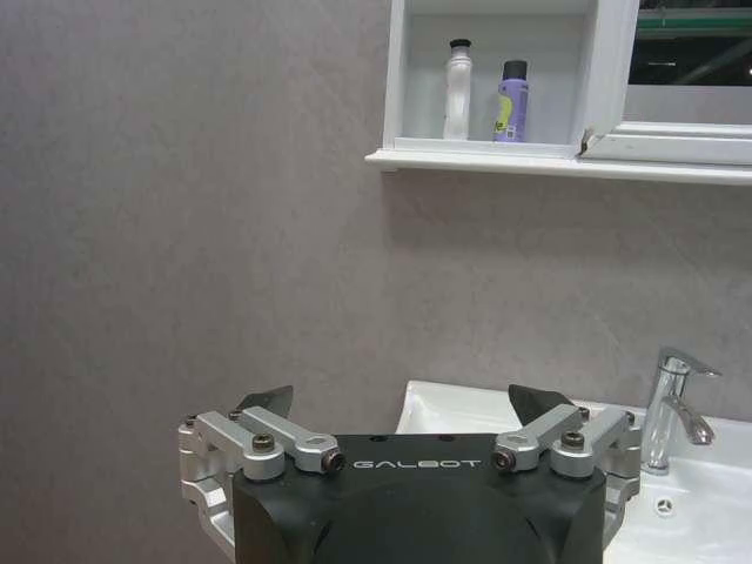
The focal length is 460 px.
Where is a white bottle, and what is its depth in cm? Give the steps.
Position in the image: (461, 65)
Edge pixels: (455, 139), (460, 39)
Size in pixels = sqrt((460 - 455)**2 + (139 - 39)**2) = 100 px
Actual size ~ 14.4 cm
Distance from the camera = focal length * actual size / size in pixels = 460 * 14.4 / 100 = 66.2 cm
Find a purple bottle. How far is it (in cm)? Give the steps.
Position in the image: (512, 87)
Edge pixels: (508, 141), (515, 60)
Size in pixels = sqrt((515 - 508)**2 + (141 - 60)**2) = 81 px
Actual size ~ 11.6 cm
Distance from the camera = focal length * actual size / size in pixels = 460 * 11.6 / 81 = 65.9 cm
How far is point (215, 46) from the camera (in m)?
0.795
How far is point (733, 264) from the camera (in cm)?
70.3
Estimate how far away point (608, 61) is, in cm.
59.8
